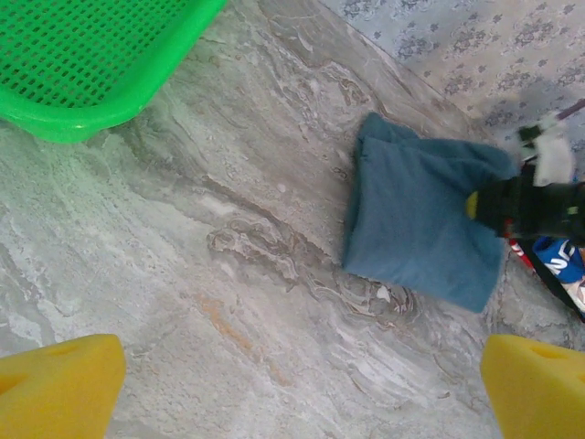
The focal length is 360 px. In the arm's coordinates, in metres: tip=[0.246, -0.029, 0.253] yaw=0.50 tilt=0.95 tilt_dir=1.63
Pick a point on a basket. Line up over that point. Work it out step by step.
Basket: at (82, 119)
Where the gripper would land: (148, 361)
Offset right in the picture ~ -0.076 m
Offset up in the picture ~ 0.141 m
Picture right, in the arm's axes = (cos(yaw), sin(yaw)) = (cos(0.50), sin(0.50)) = (0.878, 0.479)
Picture up, in the arm's axes = (-sin(yaw), cos(yaw)) = (-0.479, 0.878)
Move = offset right * picture right + offset up * picture up = -0.076 * (0.878, 0.479) + 0.141 * (-0.479, 0.878) = (-0.134, 0.087) m
New position = tip + move = (0.246, -0.029) + (-0.134, 0.087) = (0.112, 0.058) m
Length of the move = sqrt((-0.134)**2 + 0.087**2) = 0.160 m
Lined up before moving (within 0.02 m)? 0.160 >= 0.02, so no
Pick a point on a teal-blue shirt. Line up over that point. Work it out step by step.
Teal-blue shirt: at (420, 219)
Where the gripper would land: (148, 361)
Offset right in the picture ~ 0.307 m
Offset up in the picture ~ 0.175 m
Picture right, in the arm's axes = (cos(yaw), sin(yaw)) = (cos(0.50), sin(0.50)) = (0.878, 0.479)
Picture up, in the arm's axes = (-sin(yaw), cos(yaw)) = (-0.479, 0.878)
Move = offset right * picture right + offset up * picture up = 0.307 * (0.878, 0.479) + 0.175 * (-0.479, 0.878) = (0.186, 0.301) m
New position = tip + move = (0.246, -0.029) + (0.186, 0.301) = (0.432, 0.272) m
Length of the move = sqrt(0.186**2 + 0.301**2) = 0.354 m
Lined up before moving (within 0.02 m)? 0.354 >= 0.02, so no
